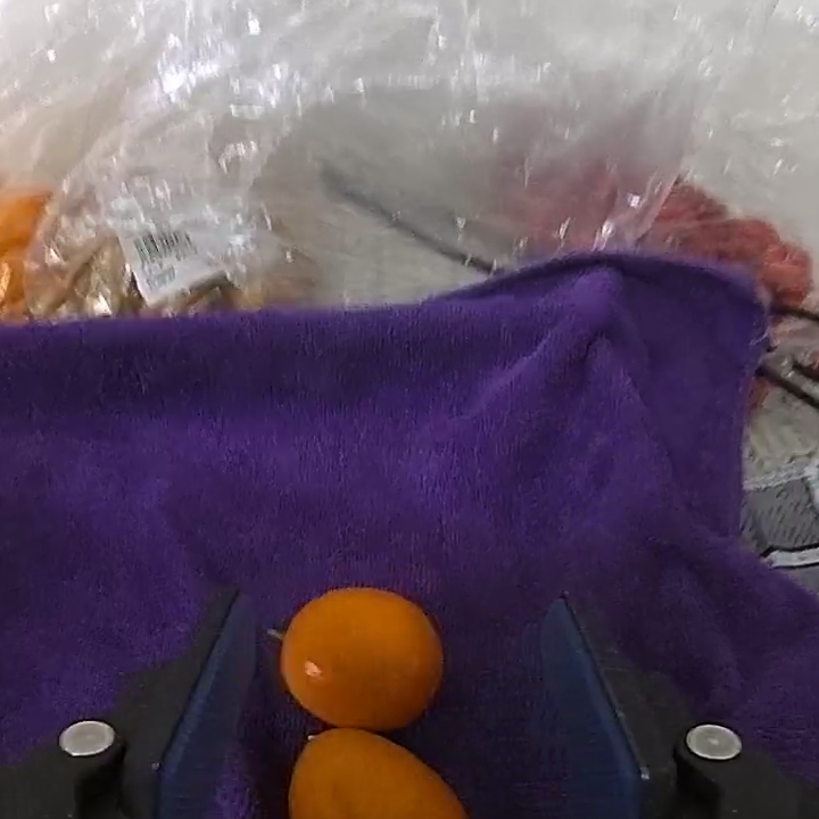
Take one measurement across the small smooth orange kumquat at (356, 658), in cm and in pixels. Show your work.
True size ≈ 3.4 cm
Opposite edges: (280, 652), (443, 666)
Size in pixels = √((443 − 280)² + (666 − 652)²) = 164 px
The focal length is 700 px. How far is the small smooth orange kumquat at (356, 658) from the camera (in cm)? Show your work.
Depth = focal length × true size / size in pixels = 700 × 3.4 / 164 = 14.5 cm
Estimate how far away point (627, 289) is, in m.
0.201
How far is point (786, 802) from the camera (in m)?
0.061
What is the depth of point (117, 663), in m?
0.152
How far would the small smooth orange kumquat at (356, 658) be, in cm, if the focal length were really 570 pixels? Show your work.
Depth = focal length × true size / size in pixels = 570 × 3.4 / 164 = 11.8 cm
